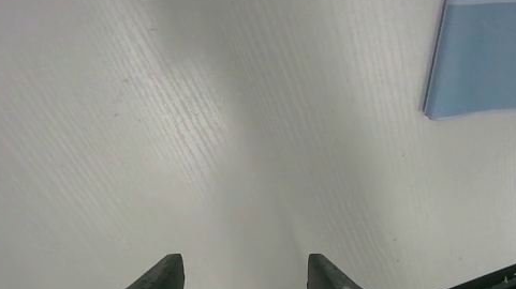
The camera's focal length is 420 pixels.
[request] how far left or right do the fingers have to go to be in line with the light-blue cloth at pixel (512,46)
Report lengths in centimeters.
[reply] 17.2 right
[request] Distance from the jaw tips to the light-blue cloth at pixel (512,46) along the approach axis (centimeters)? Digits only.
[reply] 16.7
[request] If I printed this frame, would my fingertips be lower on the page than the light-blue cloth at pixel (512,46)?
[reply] yes
